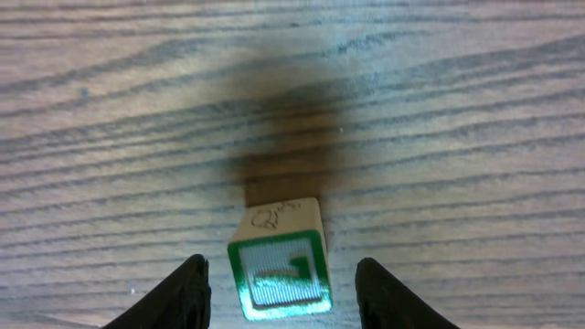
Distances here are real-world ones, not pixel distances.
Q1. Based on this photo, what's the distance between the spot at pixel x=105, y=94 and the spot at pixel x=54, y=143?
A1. 3.1 centimeters

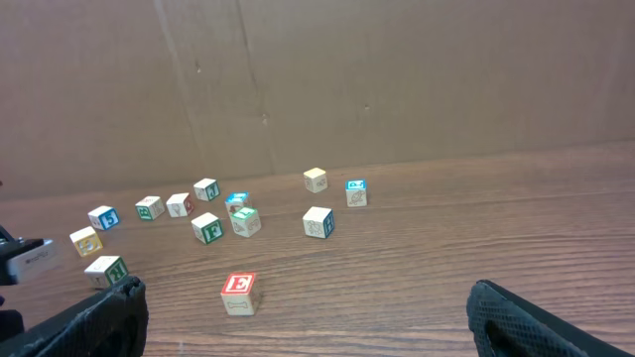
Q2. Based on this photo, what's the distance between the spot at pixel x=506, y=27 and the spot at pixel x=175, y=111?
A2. 58.9 centimeters

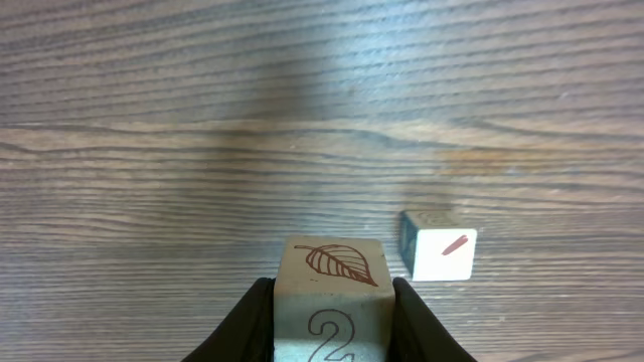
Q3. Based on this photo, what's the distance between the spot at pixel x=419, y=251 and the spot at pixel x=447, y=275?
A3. 2.2 centimeters

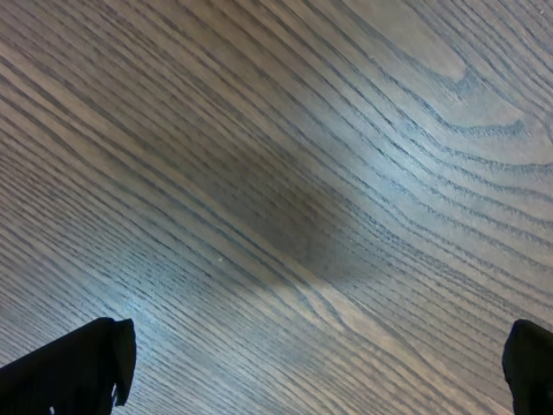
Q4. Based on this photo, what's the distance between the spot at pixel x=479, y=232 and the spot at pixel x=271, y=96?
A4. 12.5 centimeters

